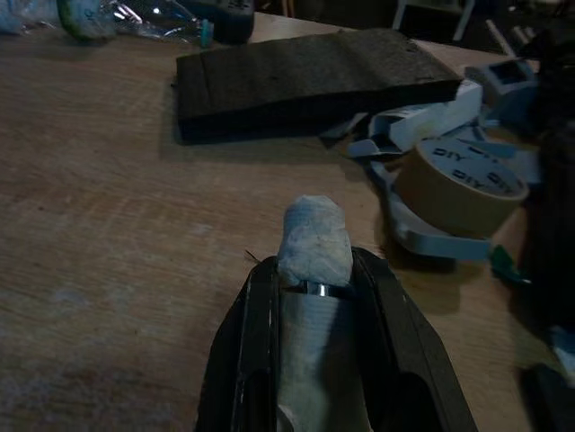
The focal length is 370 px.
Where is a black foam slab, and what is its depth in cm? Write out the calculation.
Pixel: (305, 80)
Endpoints: (175, 104), (444, 65)
Apparent size = √((444 − 175)² + (104 − 65)²) = 272 px
Real size ≈ 21.8 cm
Depth = focal length × real size ÷ apparent size = 370 × 21.8 ÷ 272 = 29.7 cm
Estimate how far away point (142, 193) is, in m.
0.237
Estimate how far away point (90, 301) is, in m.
0.176
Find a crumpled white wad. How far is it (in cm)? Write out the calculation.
Pixel: (314, 241)
Endpoints: (282, 239), (349, 241)
Apparent size = √((349 − 282)² + (241 − 239)²) = 67 px
Real size ≈ 1.9 cm
Depth = focal length × real size ÷ apparent size = 370 × 1.9 ÷ 67 = 10.5 cm
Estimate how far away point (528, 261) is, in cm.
21.7
